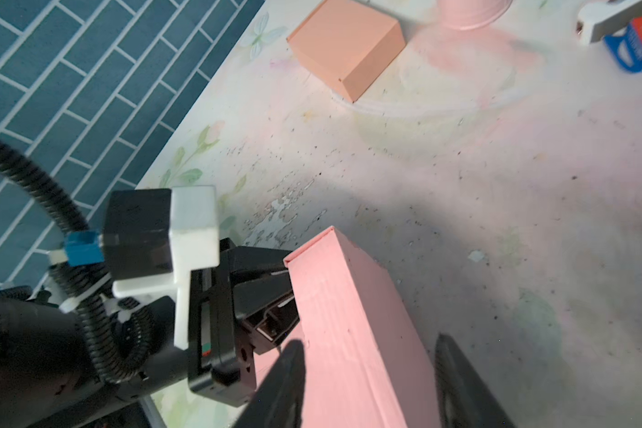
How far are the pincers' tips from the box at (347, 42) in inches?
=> 15.0
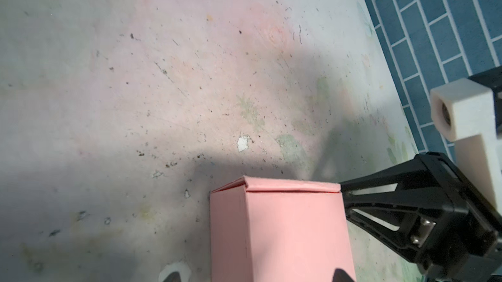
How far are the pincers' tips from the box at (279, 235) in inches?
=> 1.4
